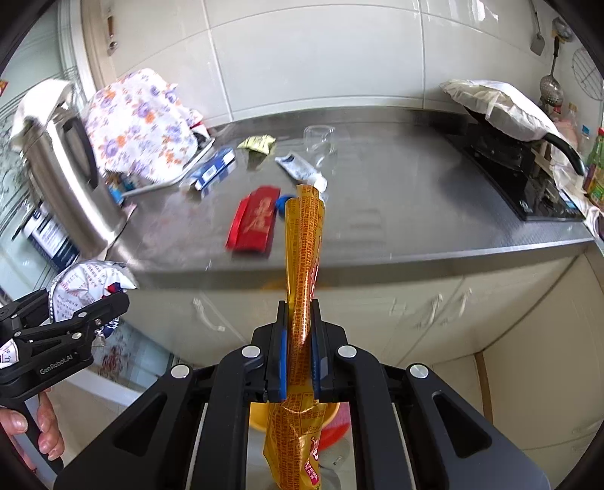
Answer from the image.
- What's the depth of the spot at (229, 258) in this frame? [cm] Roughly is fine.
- 29cm from the camera.
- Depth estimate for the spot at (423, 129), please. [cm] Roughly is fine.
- 54cm from the camera.
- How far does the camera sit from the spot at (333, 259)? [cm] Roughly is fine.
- 26cm from the camera.
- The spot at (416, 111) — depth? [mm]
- I'd estimate 547mm.
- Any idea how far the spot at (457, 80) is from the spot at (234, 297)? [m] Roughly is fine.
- Looks like 0.71m.
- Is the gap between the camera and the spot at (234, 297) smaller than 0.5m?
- Yes
